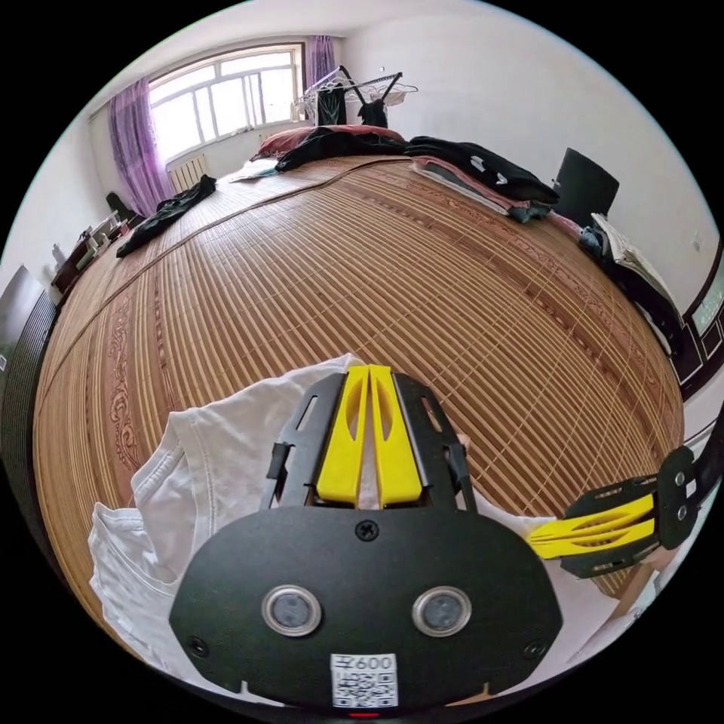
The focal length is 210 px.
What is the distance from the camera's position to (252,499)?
148 millimetres

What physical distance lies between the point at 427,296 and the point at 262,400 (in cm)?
22.2

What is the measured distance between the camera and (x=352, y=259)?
282mm

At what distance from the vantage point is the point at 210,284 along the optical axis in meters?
0.263

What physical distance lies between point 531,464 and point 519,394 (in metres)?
0.075

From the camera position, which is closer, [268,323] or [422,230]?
[268,323]

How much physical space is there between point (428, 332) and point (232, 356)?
8.55 inches

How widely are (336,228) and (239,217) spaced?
264 millimetres

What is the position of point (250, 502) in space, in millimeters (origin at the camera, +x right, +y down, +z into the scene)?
(-100, 115, 147)

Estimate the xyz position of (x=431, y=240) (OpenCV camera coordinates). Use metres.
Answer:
(0.110, -0.215, 0.311)

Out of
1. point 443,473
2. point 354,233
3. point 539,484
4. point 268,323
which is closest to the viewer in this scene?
point 443,473

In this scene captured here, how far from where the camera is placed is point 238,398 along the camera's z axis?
185 millimetres

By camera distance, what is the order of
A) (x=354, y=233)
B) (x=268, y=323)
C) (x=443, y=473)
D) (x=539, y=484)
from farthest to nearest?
(x=354, y=233) → (x=268, y=323) → (x=539, y=484) → (x=443, y=473)

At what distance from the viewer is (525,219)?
1.148ft

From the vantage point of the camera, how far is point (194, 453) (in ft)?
0.526

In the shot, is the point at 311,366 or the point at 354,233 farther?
the point at 354,233

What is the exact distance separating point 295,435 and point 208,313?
0.867ft

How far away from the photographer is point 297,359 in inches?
8.18

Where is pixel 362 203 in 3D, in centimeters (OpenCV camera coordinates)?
(-0.8, -35.3, 37.5)

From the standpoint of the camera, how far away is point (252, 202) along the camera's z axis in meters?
0.406

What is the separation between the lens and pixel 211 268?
28.2 centimetres

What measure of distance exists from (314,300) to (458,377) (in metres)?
0.182

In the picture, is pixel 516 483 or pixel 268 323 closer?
pixel 516 483
